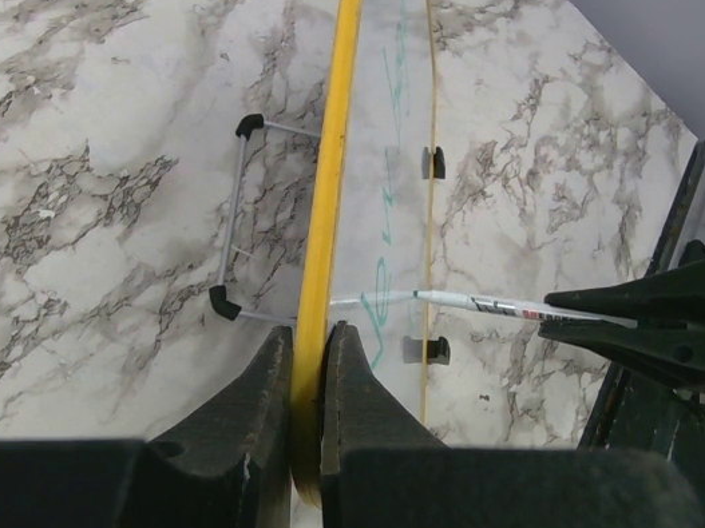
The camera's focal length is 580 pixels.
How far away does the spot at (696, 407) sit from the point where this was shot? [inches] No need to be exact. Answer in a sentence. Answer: The camera is separated from the spot at (696, 407) by 21 inches.
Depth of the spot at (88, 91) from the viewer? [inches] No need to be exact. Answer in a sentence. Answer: Relative to the camera, the spot at (88, 91) sits at a depth of 15 inches.
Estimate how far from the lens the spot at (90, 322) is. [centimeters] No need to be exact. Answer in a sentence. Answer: The camera sees the spot at (90, 322) at a depth of 33 centimeters.
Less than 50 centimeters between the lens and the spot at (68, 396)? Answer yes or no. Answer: yes
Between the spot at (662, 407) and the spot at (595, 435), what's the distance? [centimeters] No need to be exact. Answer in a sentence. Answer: The segment joining the spot at (662, 407) and the spot at (595, 435) has a length of 9 centimeters.
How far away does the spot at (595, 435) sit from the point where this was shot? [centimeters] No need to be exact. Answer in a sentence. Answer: The distance between the lens and the spot at (595, 435) is 48 centimeters.
